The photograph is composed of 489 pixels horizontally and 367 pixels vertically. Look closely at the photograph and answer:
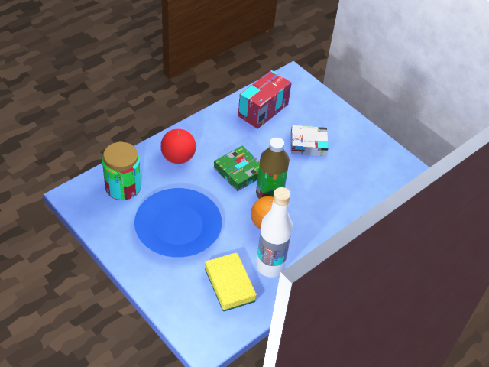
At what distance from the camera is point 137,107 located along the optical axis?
3131 millimetres

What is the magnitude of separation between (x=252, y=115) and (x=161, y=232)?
38.5 cm

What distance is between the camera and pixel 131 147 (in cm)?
158.7

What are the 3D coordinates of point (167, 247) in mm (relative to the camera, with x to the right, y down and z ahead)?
(-158, 132, 1552)

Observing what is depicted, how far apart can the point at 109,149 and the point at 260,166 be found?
0.320 meters

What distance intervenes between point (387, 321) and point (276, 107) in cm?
66.7

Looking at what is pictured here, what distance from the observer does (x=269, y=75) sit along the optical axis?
5.975ft

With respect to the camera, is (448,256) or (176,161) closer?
(448,256)

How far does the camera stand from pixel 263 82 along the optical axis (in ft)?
5.918

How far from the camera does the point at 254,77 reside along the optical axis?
330.0cm

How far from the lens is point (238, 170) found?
1681 millimetres

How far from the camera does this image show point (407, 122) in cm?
198.4

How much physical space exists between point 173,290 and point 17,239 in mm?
1337

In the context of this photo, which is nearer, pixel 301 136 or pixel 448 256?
pixel 448 256

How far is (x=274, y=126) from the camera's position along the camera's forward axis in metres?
1.815

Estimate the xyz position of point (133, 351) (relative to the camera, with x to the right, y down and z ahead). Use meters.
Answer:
(-0.356, 0.537, 2.410)

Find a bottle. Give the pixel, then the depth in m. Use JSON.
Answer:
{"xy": [275, 236], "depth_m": 1.428}
